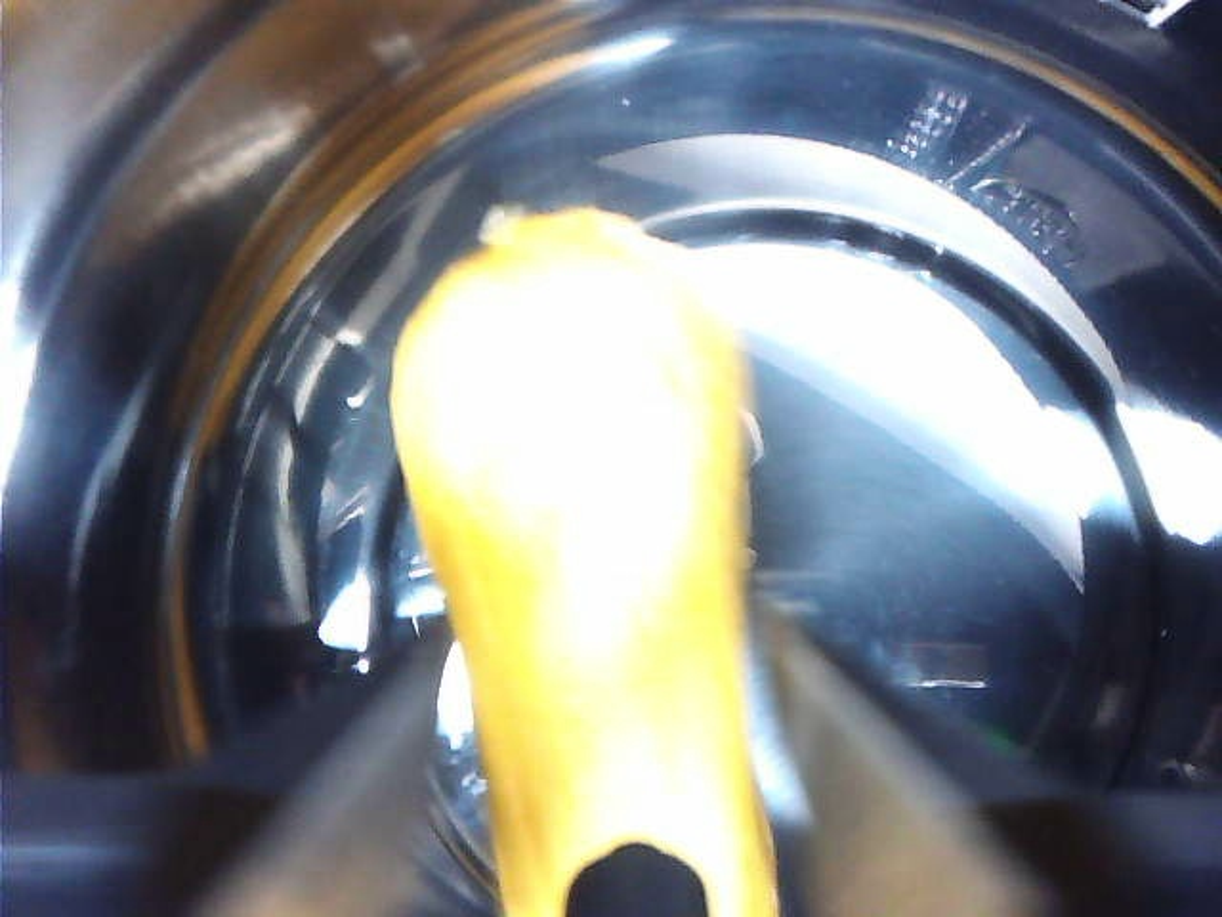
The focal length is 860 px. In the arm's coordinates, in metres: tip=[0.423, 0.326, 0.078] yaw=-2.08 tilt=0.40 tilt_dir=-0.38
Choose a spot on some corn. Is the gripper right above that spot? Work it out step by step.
Corn: pixel (575, 537)
Where the gripper would land: (625, 622)
Offset right in the picture ≈ -0.004 m
Offset up in the picture ≈ 0.015 m
Picture right, in the arm's axes = (cos(yaw), sin(yaw)) = (cos(-2.08), sin(-2.08)) = (-0.487, -0.873)
Picture up, in the arm's axes = (-sin(yaw), cos(yaw)) = (0.873, -0.487)
Move = offset right * picture right + offset up * picture up = -0.004 * (-0.487, -0.873) + 0.015 * (0.873, -0.487) = (0.015, -0.004) m
New position = tip + move = (0.423, 0.326) + (0.015, -0.004) = (0.438, 0.322) m
Length of the move = sqrt(0.015^2 + (-0.004)^2) = 0.016 m
Lined up (within 0.02 m)? 0.016 < 0.02, so yes
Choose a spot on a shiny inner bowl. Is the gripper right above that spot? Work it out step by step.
Shiny inner bowl: pixel (955, 480)
Where the gripper would land: (625, 622)
Offset right in the picture ≈ 0.059 m
Offset up in the picture ≈ 0.023 m
Picture right, in the arm's axes = (cos(yaw), sin(yaw)) = (cos(-2.08), sin(-2.08)) = (-0.487, -0.873)
Picture up, in the arm's axes = (-sin(yaw), cos(yaw)) = (0.873, -0.487)
Move = offset right * picture right + offset up * picture up = 0.059 * (-0.487, -0.873) + 0.023 * (0.873, -0.487) = (-0.009, -0.063) m
New position = tip + move = (0.423, 0.326) + (-0.009, -0.063) = (0.414, 0.263) m
Length of the move = sqrt((-0.009)^2 + (-0.063)^2) = 0.064 m
Lined up (within 0.02 m)? 0.064 >= 0.02, so no
